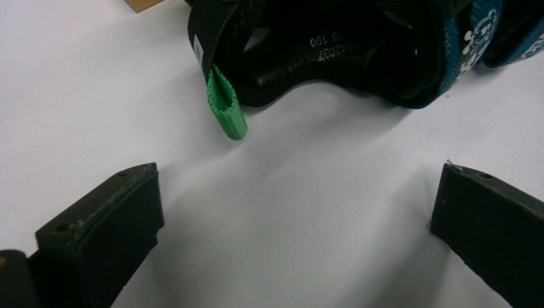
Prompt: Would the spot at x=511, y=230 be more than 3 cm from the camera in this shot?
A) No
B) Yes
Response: B) Yes

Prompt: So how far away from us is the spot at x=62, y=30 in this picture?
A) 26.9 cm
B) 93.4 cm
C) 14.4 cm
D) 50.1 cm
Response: C) 14.4 cm

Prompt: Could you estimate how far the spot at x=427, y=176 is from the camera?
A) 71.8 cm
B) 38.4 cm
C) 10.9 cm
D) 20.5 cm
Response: C) 10.9 cm

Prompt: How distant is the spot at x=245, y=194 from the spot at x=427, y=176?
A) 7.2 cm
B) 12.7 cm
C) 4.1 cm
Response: A) 7.2 cm

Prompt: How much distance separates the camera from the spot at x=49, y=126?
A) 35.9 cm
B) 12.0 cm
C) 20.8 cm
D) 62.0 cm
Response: B) 12.0 cm

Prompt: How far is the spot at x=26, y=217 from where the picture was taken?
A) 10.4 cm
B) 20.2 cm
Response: A) 10.4 cm

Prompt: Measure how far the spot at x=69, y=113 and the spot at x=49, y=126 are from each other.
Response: 1.0 cm.

